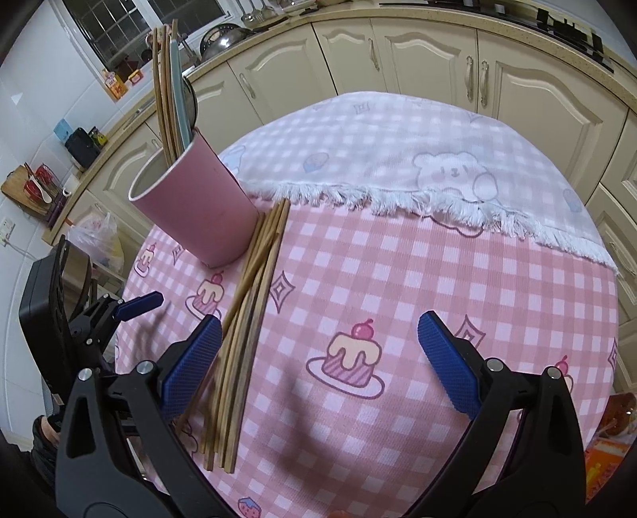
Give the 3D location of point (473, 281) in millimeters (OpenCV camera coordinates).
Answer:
(107, 25, 148)

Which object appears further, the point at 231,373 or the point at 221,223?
the point at 221,223

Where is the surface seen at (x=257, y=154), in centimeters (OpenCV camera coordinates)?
(-8.5, -12.2, 30.7)

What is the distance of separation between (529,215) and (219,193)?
259mm

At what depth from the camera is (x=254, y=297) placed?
0.193 meters

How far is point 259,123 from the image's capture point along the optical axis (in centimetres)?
105.9

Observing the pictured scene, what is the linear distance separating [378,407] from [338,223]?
148mm

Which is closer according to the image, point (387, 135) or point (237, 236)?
point (237, 236)

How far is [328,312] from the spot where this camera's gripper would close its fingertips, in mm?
45

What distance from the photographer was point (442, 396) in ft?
0.387

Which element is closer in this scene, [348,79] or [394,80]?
[394,80]

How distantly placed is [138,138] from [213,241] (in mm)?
1004

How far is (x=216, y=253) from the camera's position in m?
0.214

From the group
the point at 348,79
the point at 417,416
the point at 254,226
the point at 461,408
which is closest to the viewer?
the point at 461,408

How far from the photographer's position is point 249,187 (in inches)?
10.54

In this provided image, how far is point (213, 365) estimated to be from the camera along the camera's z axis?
176mm

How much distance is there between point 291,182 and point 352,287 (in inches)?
5.27

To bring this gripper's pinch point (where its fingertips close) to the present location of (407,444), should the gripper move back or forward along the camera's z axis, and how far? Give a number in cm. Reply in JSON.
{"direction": "back", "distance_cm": 2.1}

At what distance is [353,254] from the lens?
0.623 ft

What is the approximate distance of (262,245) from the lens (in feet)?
0.703

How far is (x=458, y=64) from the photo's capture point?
17.88 inches

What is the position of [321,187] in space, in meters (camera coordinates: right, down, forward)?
(0.001, -0.055, 0.230)

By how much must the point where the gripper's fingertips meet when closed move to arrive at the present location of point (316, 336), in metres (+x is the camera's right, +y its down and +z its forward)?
(-0.004, 0.028, 0.037)

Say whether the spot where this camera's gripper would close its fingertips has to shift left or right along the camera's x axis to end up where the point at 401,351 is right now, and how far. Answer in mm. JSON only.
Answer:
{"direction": "right", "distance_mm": 51}

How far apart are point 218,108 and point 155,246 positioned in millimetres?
884

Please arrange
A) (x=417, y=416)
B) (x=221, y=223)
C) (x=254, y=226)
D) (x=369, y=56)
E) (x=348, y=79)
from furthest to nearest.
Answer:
(x=348, y=79) → (x=369, y=56) → (x=254, y=226) → (x=221, y=223) → (x=417, y=416)

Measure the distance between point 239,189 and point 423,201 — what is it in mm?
166
